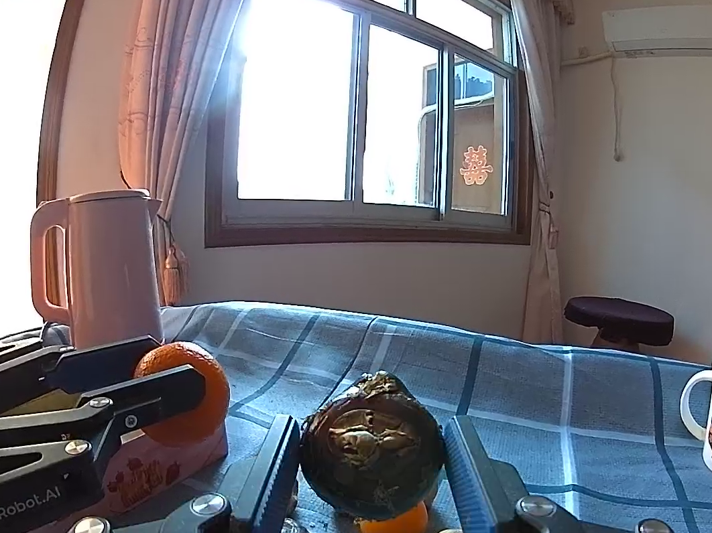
> Applying a synthetic depth-of-field filter focused right near the lens, which would lose less detail, the pink kettle or the dark wrinkled fruit at (x=373, y=451)?
the dark wrinkled fruit
> If a flash went off at the camera, which object would its light reach last, the pink kettle or the dark wrinkled fruit at (x=373, y=451)?
the pink kettle
> Suppose the small orange at (x=187, y=427) slid a tiny bit right within the picture. Would its on-screen distance from the dark wrinkled fruit at (x=373, y=451) grow?
no
> Is the x-value of the dark wrinkled fruit at (x=373, y=451) larger than that of the small orange at (x=187, y=427) in the image?
yes
> If the camera had to dodge the pink kettle, which way should it dodge, left or right?
right
